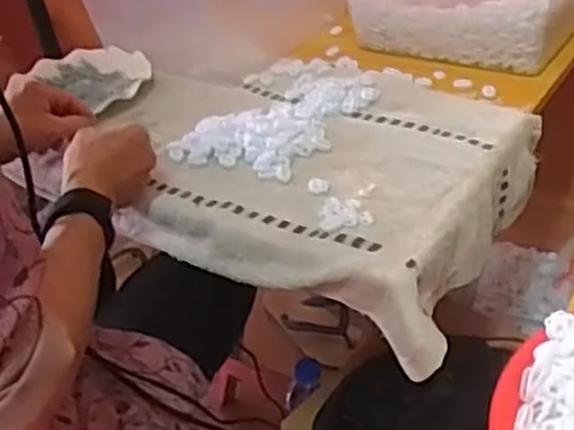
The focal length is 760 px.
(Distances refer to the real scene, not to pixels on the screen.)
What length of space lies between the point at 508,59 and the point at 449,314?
334mm

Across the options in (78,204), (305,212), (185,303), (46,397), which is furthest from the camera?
(185,303)

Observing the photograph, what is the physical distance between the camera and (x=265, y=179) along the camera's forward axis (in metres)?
0.734

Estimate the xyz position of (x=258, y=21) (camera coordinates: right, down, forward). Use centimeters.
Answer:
(-3.4, -23.1, 89.6)

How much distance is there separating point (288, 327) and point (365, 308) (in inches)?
23.74

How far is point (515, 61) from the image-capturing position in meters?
0.828

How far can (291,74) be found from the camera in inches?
35.10

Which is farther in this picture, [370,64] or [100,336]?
[370,64]

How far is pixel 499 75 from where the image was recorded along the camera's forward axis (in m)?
0.839

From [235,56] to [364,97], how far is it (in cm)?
18.6

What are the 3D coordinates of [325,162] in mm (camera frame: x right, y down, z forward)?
(39, -52, 745)

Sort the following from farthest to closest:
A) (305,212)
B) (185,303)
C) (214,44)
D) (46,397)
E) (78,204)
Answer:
1. (214,44)
2. (185,303)
3. (305,212)
4. (78,204)
5. (46,397)

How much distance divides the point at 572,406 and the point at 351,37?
0.612 metres

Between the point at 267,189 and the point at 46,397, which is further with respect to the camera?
the point at 267,189

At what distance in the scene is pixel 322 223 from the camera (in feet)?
2.196

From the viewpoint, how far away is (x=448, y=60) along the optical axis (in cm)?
89.0

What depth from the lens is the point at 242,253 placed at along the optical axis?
26.89 inches

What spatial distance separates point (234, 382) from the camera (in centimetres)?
114.3

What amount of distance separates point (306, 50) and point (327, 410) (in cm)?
46.4

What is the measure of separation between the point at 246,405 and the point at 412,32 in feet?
1.999

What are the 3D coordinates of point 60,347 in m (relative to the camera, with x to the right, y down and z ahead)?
(-0.139, 0.082, 0.483)

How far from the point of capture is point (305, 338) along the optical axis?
1.231 m

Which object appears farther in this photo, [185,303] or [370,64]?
[370,64]
